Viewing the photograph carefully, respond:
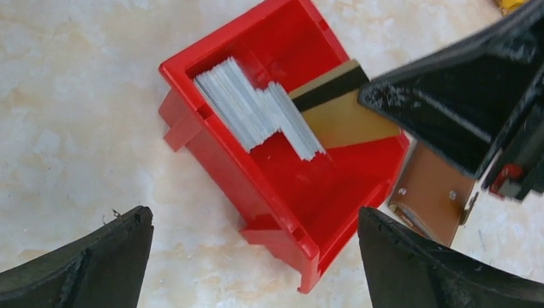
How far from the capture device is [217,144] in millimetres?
218

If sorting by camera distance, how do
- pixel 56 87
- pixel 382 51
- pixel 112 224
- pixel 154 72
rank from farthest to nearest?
pixel 382 51 → pixel 154 72 → pixel 56 87 → pixel 112 224

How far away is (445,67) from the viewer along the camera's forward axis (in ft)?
0.590

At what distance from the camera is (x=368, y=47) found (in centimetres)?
38.7

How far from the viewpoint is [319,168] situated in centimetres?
32.7

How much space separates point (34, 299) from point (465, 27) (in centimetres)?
52.9

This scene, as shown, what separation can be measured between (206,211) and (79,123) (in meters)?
0.108

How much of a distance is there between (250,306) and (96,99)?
188mm

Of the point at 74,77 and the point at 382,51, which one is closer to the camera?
the point at 74,77

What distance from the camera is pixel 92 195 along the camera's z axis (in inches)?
9.44

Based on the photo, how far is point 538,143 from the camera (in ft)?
0.501

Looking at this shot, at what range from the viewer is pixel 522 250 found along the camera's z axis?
44.0 cm

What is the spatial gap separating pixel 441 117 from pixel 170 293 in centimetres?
20.4

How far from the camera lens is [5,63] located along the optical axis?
231mm

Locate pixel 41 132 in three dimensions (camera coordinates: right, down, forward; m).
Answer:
(-0.151, -0.014, 0.233)

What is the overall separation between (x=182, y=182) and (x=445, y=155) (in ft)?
0.570

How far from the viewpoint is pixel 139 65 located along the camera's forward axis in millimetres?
272

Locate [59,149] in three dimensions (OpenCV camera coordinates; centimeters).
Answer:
(-14.0, -0.3, 23.6)

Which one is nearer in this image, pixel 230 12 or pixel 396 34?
pixel 230 12

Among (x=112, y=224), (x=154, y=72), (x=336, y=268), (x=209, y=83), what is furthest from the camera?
(x=336, y=268)

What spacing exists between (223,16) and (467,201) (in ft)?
0.989

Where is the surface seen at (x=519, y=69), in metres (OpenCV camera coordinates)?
(0.103, -0.035, 0.159)
